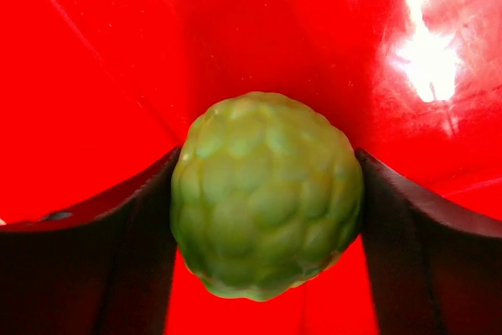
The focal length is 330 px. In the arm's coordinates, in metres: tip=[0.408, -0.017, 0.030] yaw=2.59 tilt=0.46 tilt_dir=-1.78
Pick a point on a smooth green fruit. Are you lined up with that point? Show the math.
Smooth green fruit: pixel (266, 183)
Where the gripper would land: (269, 173)
Gap right in the picture ≈ 0.008 m
Gap up in the picture ≈ 0.027 m (as if seen from straight overhead; perspective puts the point's pixel below the landing spot)
Picture right, in the arm's axes = (cos(yaw), sin(yaw)) = (cos(2.59), sin(2.59)) = (-0.852, 0.524)
Picture up, in the arm's axes = (-sin(yaw), cos(yaw)) = (-0.524, -0.852)
Move = gap right × picture right + gap up × picture up = 0.008 × (-0.852, 0.524) + 0.027 × (-0.524, -0.852) = (-0.021, -0.019) m
New position = tip + move = (0.408, -0.017) + (-0.021, -0.019) = (0.387, -0.036) m
Distance to move = √((-0.021)² + (-0.019)²) = 0.028 m
Lined up (within 0.02 m)? 0.028 ≥ 0.02, so no
